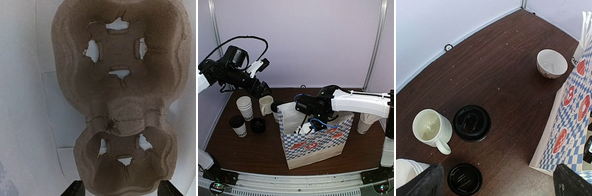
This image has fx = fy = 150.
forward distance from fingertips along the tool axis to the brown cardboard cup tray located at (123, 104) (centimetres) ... 5
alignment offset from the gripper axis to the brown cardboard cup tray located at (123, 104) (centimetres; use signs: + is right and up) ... (0, 4)
